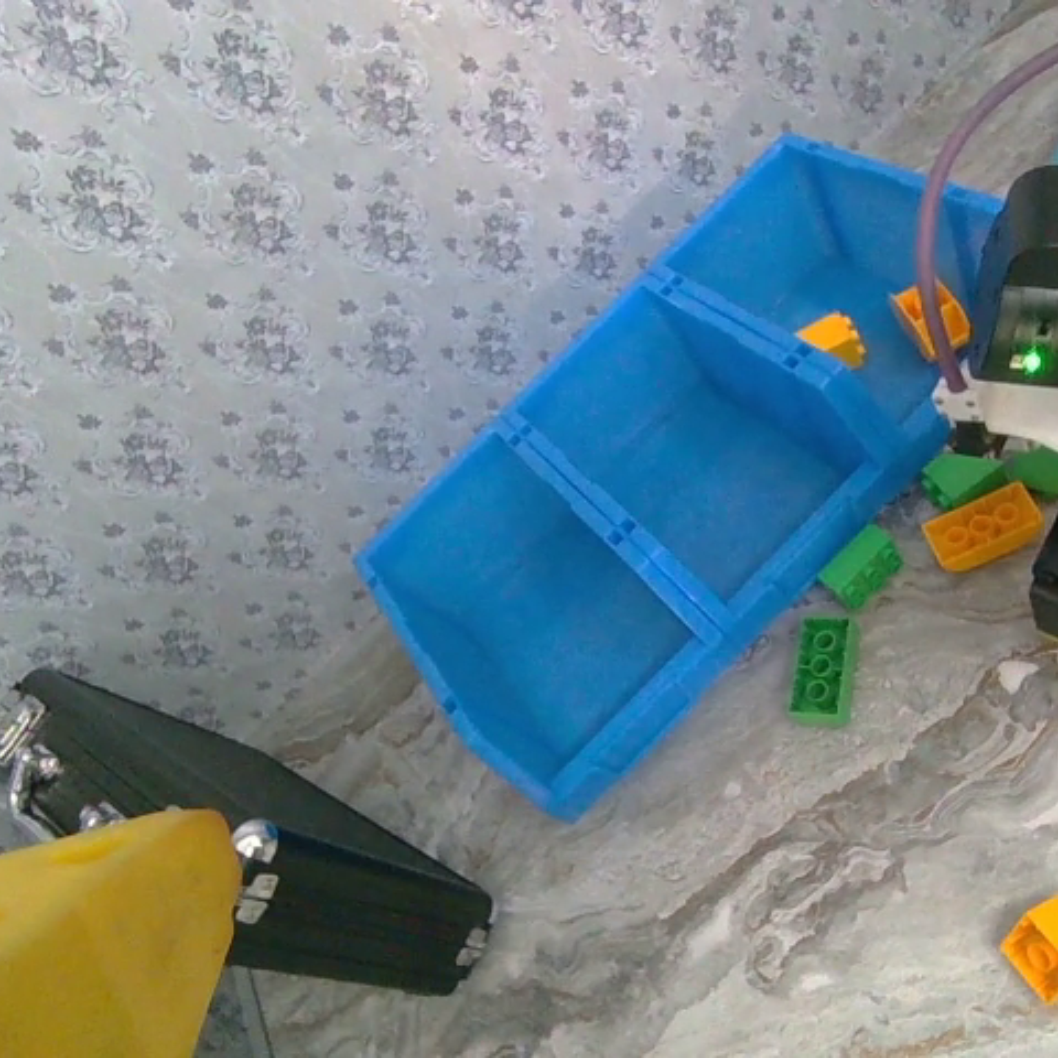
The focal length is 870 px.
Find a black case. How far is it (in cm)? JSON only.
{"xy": [342, 902], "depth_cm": 44.4}
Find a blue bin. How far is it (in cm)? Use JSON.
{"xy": [679, 472], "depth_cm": 67.5}
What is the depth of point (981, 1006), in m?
0.42
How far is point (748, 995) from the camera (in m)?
0.47
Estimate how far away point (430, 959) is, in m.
0.51
